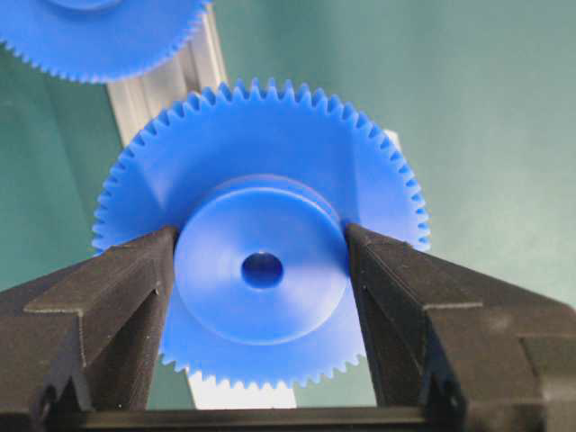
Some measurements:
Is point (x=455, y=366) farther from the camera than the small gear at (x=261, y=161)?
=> no
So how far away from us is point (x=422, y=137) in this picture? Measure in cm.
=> The camera is 34.3cm from point (x=422, y=137).
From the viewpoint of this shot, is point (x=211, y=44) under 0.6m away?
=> yes
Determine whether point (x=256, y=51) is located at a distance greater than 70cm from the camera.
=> no
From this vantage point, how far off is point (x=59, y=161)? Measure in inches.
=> Roughly 14.1in from the viewpoint.
